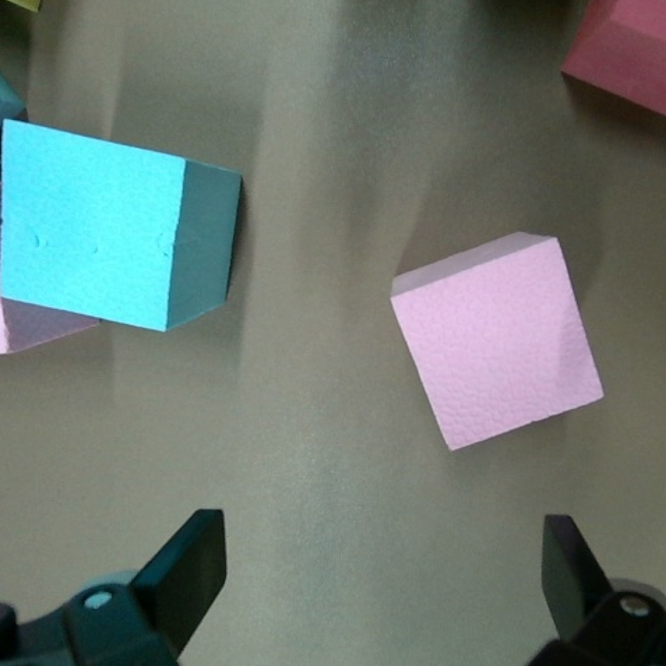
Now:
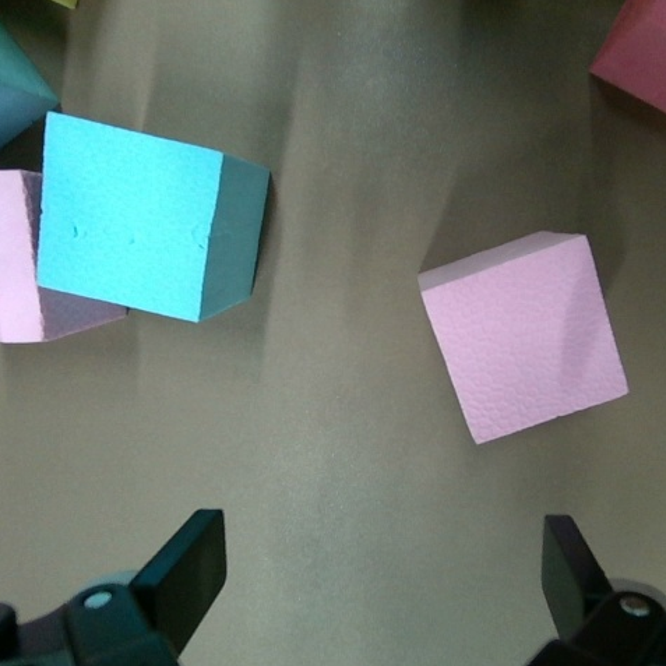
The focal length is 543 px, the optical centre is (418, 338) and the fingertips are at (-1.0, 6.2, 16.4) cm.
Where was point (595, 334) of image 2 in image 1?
[568, 337]
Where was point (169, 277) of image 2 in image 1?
[134, 286]
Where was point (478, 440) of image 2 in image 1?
[452, 446]
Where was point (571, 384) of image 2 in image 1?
[545, 389]
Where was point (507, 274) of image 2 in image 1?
[477, 278]
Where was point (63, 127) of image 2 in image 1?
[20, 135]
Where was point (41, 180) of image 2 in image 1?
[0, 189]
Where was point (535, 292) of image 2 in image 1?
[506, 296]
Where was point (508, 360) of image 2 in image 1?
[480, 365]
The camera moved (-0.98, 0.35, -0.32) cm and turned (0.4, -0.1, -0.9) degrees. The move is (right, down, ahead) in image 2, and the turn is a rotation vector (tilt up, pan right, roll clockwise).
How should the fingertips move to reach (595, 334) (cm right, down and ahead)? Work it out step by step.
Same point in image 1: (568, 337)
Lens distortion: small
Corrected for the turn = (568, 337) rotated by (-0.4, 0.1, 0.9) degrees = (569, 343)
Parallax in x = 569 - 595 = -26 px
Pixels from centre = 569 - 418 = 151 px
Depth = (focal length * move right - pixels from centre * move ahead) / parallax = (543 * (-0.98) - 151 * (-0.32)) / (-26) = (-532.14 - (-48.32)) / (-26) = -483.82 / (-26) = 18.6 cm
Right of the camera = (x - centre x) * depth / focal length = (595 - 418) * 18.6 / 543 = 6.1 cm
Down from the camera = (y - centre y) * depth / focal length = (334 - 338) * 18.6 / 543 = -0.1 cm
From the fingertips = (right, down, depth) - fingertips = (6.1, -0.1, 18.6) - (-1.0, 6.2, 16.4) = (7.1, -6.3, 2.2) cm
Between the fingers? no
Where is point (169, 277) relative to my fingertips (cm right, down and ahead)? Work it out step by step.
Same point in image 1: (134, 286)
Lens distortion: small
Corrected for the turn = (134, 286) rotated by (-0.4, 0.1, 0.9) degrees = (136, 285)
Parallax in x = 136 - 169 = -33 px
Pixels from centre = 136 - 418 = -282 px
Depth = (focal length * move right - pixels from centre * move ahead) / parallax = (543 * (-0.98) - (-282) * (-0.32)) / (-33) = (-532.14 - 90.24) / (-33) = -622.38 / (-33) = 18.9 cm
Right of the camera = (x - centre x) * depth / focal length = (169 - 418) * 18.9 / 543 = -8.7 cm
Down from the camera = (y - centre y) * depth / focal length = (277 - 338) * 18.9 / 543 = -2.1 cm
From the fingertips = (right, down, depth) - fingertips = (-8.7, -2.1, 18.9) - (-1.0, 6.2, 16.4) = (-7.7, -8.3, 2.5) cm
Between the fingers? no
